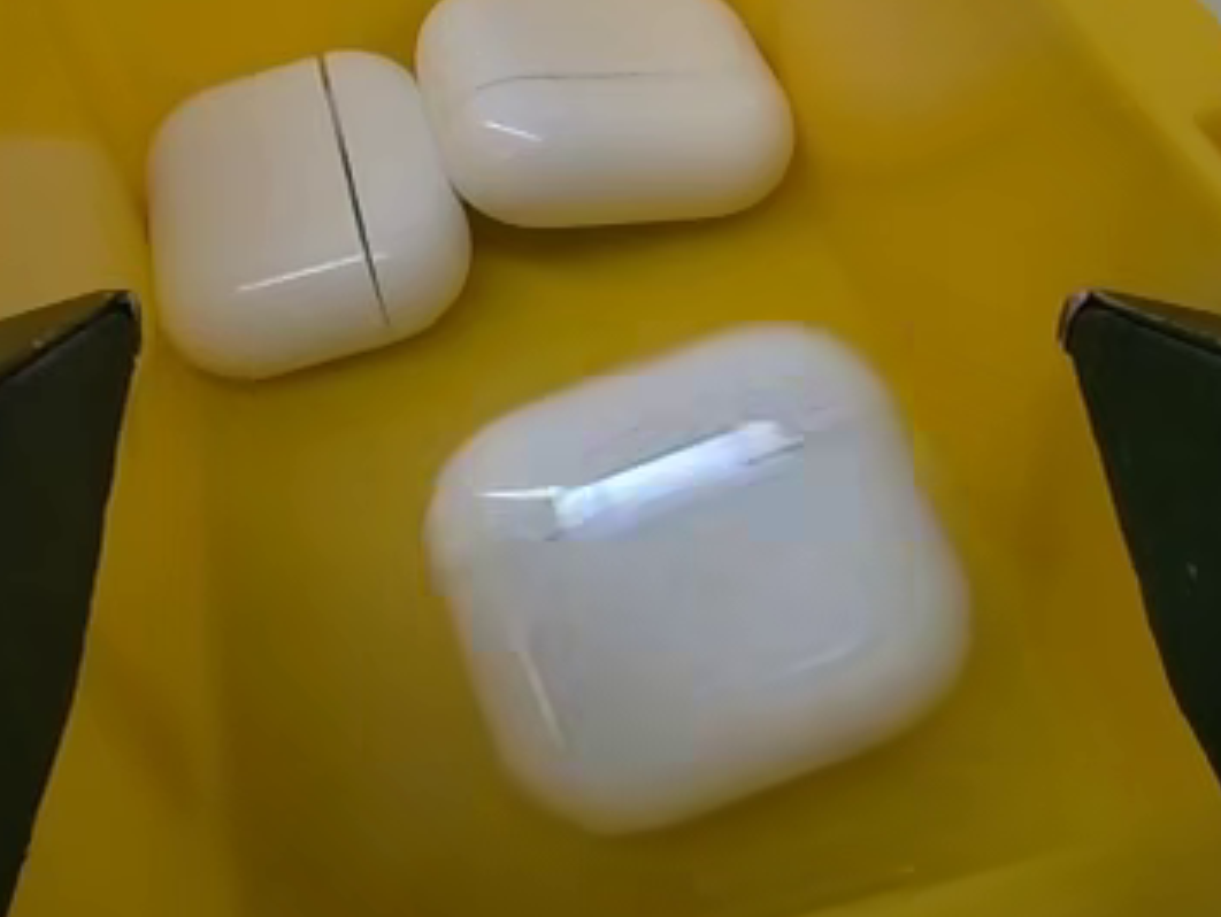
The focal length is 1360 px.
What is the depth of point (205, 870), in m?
0.14
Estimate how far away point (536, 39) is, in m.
0.19
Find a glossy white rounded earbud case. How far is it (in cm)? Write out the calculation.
Location: (698, 573)
Edge pixels: (471, 662), (920, 491)
Size in the image = √((920 − 471)² + (662 − 491)²) = 480 px
Actual size ≈ 5.1 cm
Distance from the camera = focal length × actual size ÷ size in the image = 1360 × 5.1 ÷ 480 = 14.4 cm
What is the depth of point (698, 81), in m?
0.18
